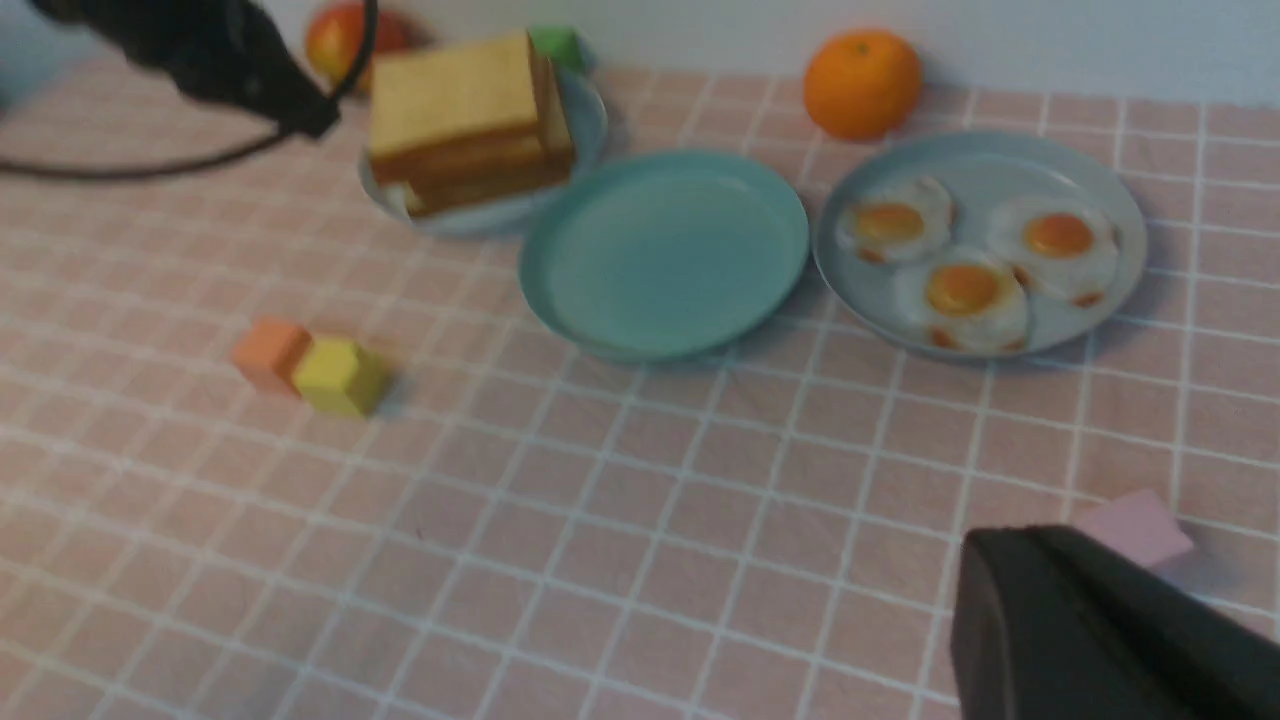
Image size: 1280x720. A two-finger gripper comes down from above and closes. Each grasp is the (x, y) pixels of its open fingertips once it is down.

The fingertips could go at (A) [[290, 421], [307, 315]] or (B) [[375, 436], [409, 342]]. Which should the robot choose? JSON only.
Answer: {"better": "A", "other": "slips"}

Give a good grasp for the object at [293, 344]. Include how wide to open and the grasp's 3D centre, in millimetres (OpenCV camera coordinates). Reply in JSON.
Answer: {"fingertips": [[279, 428], [338, 329]], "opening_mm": 77, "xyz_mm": [-218, 0, 566]}

